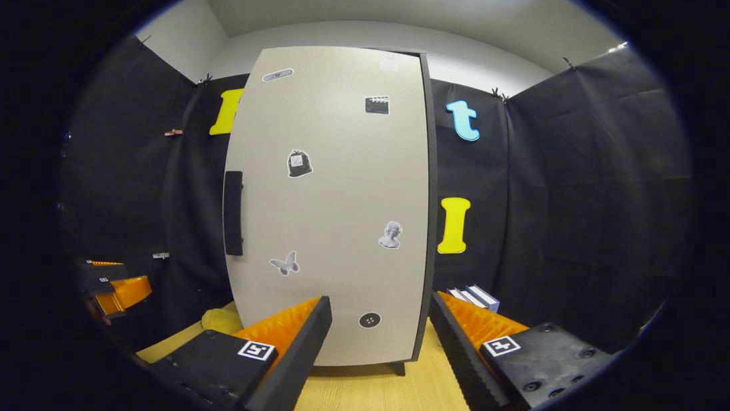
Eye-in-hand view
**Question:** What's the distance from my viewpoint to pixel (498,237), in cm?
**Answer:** 89.7

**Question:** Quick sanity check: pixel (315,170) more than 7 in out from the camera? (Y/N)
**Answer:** Y.

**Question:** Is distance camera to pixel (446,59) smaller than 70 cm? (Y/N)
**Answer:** N.

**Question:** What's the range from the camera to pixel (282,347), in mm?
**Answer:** 75

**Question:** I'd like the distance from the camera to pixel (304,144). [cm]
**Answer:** 29.9

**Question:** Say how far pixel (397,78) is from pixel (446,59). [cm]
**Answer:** 113.1

